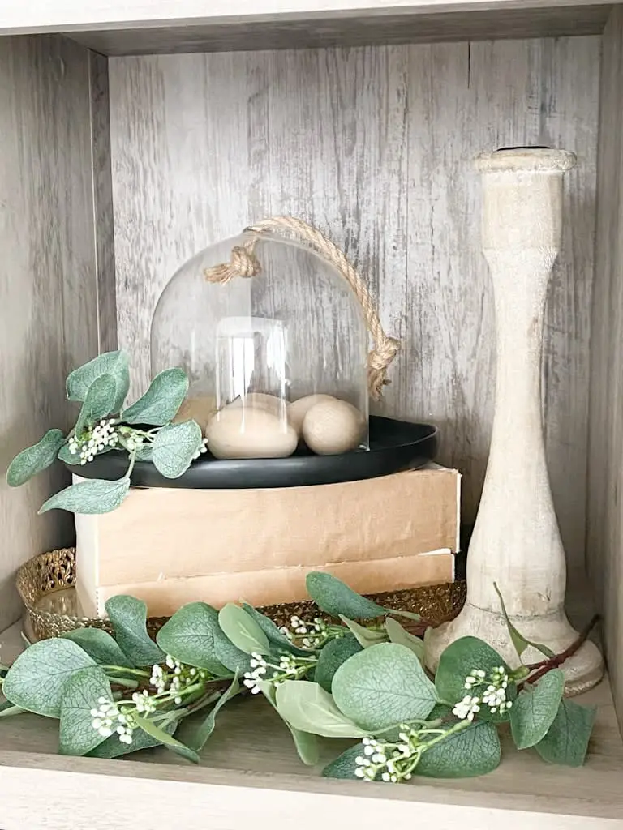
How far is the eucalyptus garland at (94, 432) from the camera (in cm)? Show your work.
Opposite edges: (19, 453), (205, 452)
Actual size ~ 13.6 cm
Size in pixels = sqrt((205 - 19)**2 + (453 - 452)**2) = 186 px
Focal length ~ 990 px
Depth = focal length * actual size / size in pixels = 990 * 13.6 / 186 = 72.4 cm
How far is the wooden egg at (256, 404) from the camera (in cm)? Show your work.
Opposite edges: (227, 403), (287, 413)
Actual size ~ 4.8 cm
Size in pixels = sqrt((287 - 227)**2 + (413 - 403)**2) = 61 px
Depth = focal length * actual size / size in pixels = 990 * 4.8 / 61 = 77.9 cm
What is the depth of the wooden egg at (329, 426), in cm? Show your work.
Opposite edges: (301, 426), (365, 426)
Actual size ~ 4.9 cm
Size in pixels = 365 - 301 = 64 px
Depth = focal length * actual size / size in pixels = 990 * 4.9 / 64 = 75.8 cm
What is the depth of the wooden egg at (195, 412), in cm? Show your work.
Opposite edges: (173, 423), (214, 397)
Actual size ~ 3.9 cm
Size in pixels = sqrt((214 - 173)**2 + (423 - 397)**2) = 49 px
Depth = focal length * actual size / size in pixels = 990 * 3.9 / 49 = 78.8 cm
